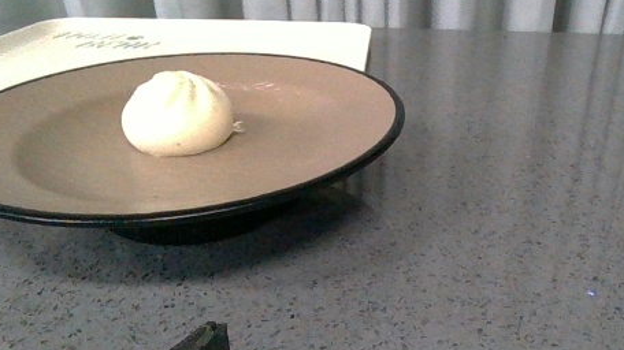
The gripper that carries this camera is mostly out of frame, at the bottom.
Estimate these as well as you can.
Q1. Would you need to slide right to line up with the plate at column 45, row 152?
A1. No.

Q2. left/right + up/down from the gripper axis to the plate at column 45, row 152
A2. Left by 18.2 centimeters and down by 3.7 centimeters.

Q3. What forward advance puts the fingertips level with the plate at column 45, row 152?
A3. ~17.2 centimeters.

